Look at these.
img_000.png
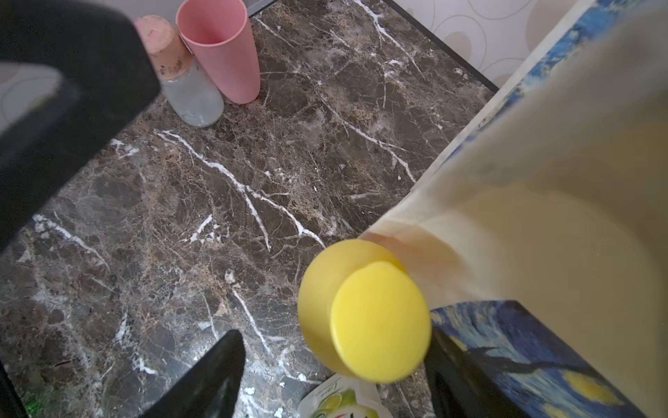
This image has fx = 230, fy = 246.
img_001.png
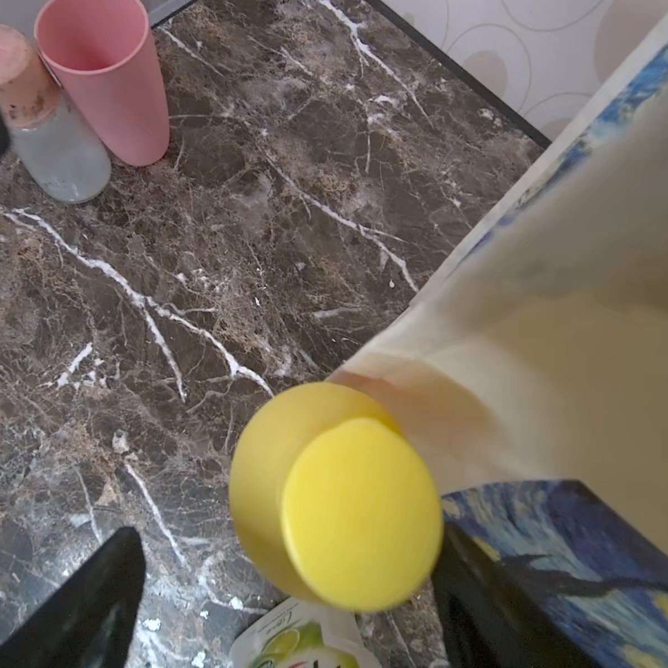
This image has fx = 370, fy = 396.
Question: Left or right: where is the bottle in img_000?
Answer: left

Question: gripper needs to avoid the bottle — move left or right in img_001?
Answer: right

